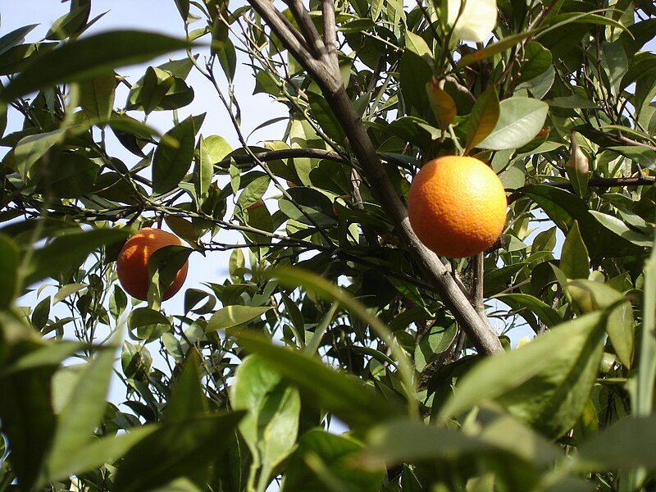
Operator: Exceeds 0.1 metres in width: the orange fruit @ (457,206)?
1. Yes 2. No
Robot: 2. No
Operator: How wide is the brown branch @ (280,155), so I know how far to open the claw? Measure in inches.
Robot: 0.3 inches
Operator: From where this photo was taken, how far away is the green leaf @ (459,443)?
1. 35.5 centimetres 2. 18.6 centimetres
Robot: 1. 35.5 centimetres
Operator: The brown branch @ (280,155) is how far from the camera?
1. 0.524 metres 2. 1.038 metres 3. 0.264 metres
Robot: 2. 1.038 metres
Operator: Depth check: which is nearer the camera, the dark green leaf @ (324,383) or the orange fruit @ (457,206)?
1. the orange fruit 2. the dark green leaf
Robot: 2. the dark green leaf
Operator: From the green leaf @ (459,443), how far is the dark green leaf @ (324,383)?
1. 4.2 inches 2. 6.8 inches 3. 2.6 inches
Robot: 3. 2.6 inches
